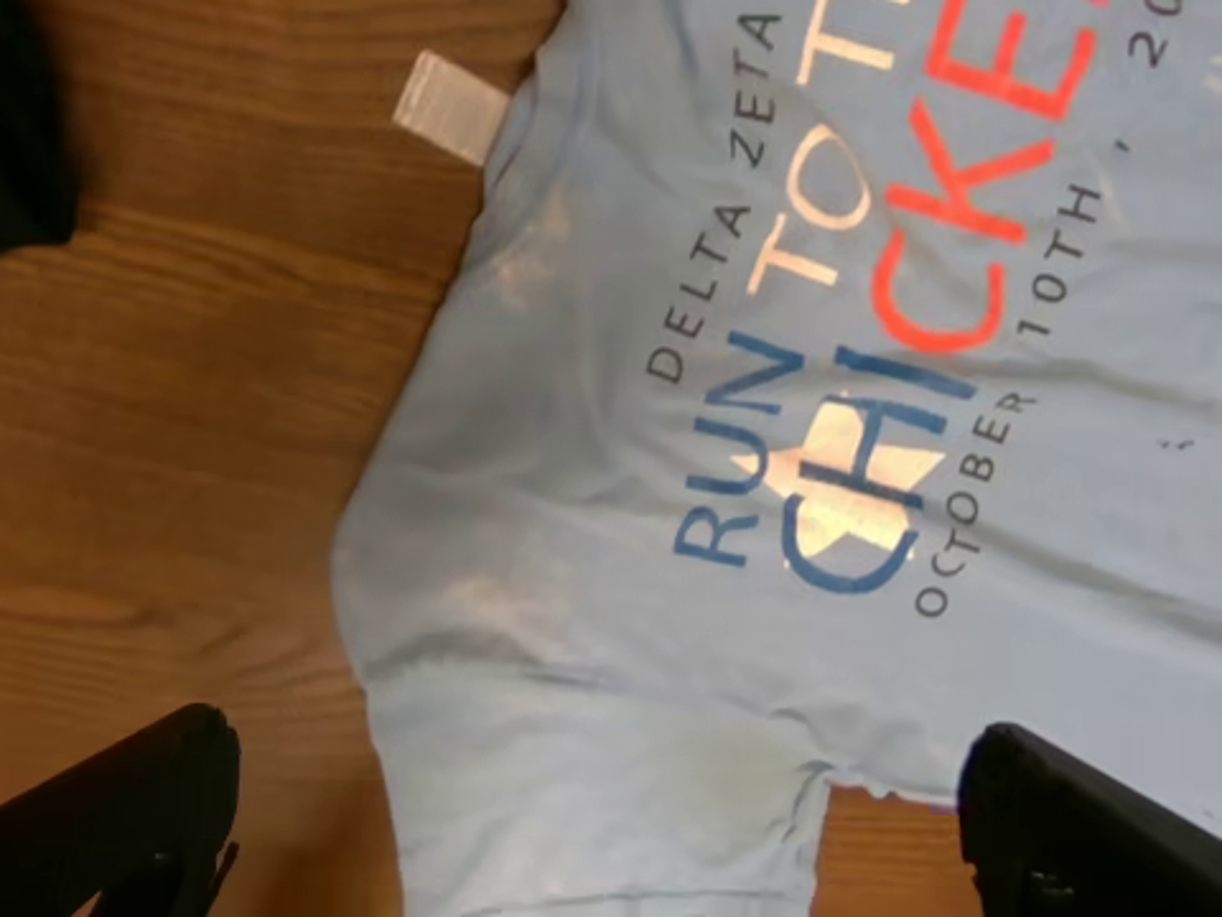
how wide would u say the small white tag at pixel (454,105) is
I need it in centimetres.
3.5
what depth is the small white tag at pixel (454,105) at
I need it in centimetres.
29.2
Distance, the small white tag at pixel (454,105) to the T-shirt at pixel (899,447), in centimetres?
21.6
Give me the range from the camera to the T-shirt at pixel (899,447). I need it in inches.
13.3
